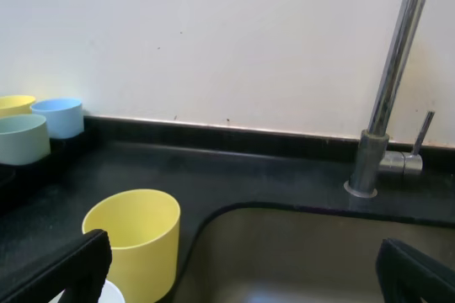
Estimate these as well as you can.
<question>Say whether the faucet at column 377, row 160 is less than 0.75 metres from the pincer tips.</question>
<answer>yes</answer>
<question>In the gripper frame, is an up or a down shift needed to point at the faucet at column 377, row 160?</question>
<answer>down</answer>
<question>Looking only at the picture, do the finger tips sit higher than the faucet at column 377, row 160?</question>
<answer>no</answer>
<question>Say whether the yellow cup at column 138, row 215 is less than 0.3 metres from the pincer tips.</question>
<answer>yes</answer>
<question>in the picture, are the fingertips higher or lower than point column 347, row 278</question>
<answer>higher</answer>
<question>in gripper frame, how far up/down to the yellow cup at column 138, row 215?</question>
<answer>down by 0.102 metres</answer>
